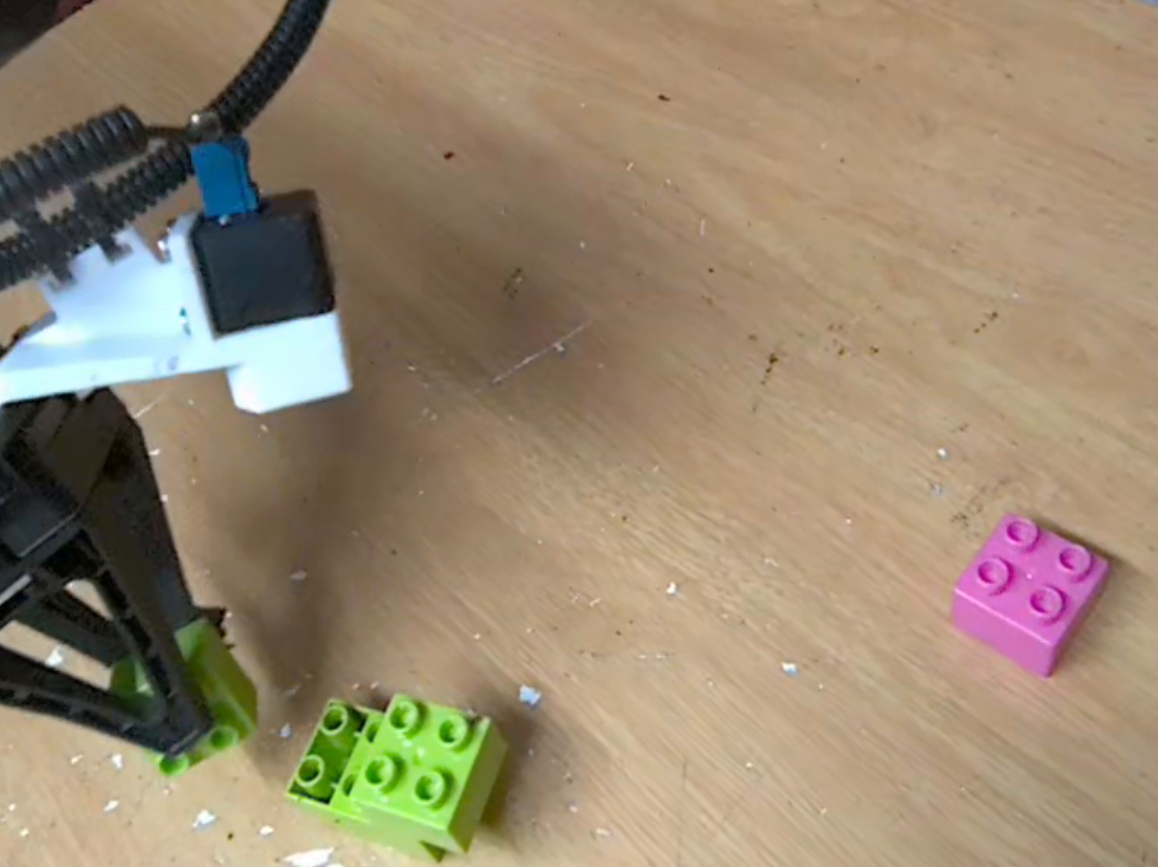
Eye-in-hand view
If this photo were rotated 180 degrees, which would then sit nearer the top edge, the lime green lego brick at column 433, row 757 or the pink studded plastic brick at column 1026, row 589? Format: JSON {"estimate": "the lime green lego brick"}
Is the pink studded plastic brick at column 1026, row 589 lost if only the left half of the frame is kept? Format: JSON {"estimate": "yes"}
If the two objects switched spots, which would shift right in the camera's view, the pink studded plastic brick at column 1026, row 589 or the lime green lego brick at column 433, row 757? Format: JSON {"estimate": "the lime green lego brick"}
